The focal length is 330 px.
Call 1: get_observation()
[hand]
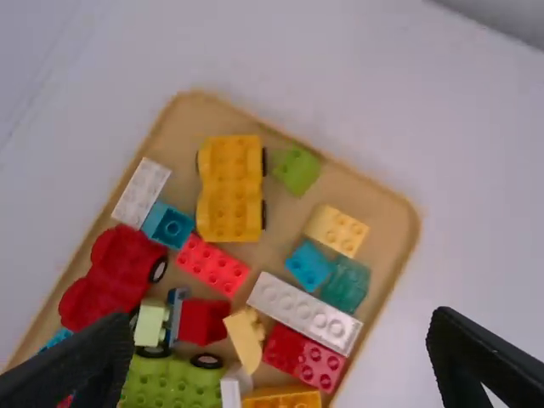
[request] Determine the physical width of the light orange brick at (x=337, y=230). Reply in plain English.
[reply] I'd estimate 1.3 inches.
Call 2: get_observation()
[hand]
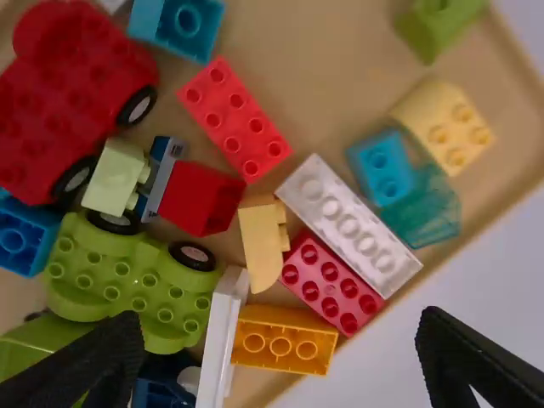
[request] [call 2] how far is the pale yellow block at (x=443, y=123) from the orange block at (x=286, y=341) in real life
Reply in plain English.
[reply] ~6.2 inches
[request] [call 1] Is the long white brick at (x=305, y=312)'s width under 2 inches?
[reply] Yes
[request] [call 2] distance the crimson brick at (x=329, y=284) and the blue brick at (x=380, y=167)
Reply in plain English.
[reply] About 2.9 inches.
